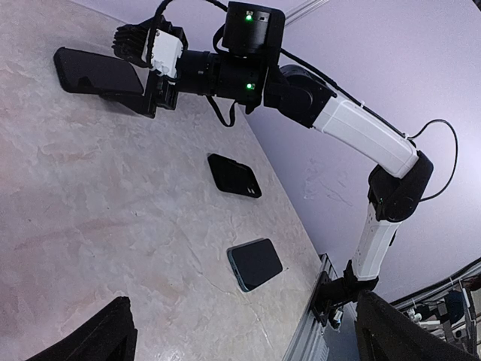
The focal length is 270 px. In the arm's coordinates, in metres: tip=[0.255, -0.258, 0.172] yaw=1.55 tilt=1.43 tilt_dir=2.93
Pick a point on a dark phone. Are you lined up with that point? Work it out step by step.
Dark phone: at (86, 73)
Where the gripper would land if it went straight down: (83, 344)
Error right in the image ≈ -0.148 m
Error up in the image ≈ 0.278 m
Image right, in the arm's axes = (cos(yaw), sin(yaw)) = (cos(1.55), sin(1.55)) = (0.021, 1.000)
Image up, in the arm's axes = (-sin(yaw), cos(yaw)) = (-1.000, 0.021)
Move = error right * image right + error up * image up = -0.148 * (0.021, 1.000) + 0.278 * (-1.000, 0.021) = (-0.281, -0.142) m
Goal = tip + move = (0.255, -0.258) + (-0.281, -0.142) = (-0.026, -0.400) m
Length of the move = sqrt((-0.281)^2 + (-0.142)^2) = 0.315 m
Lined up (within 0.02 m)? 0.315 >= 0.02, so no
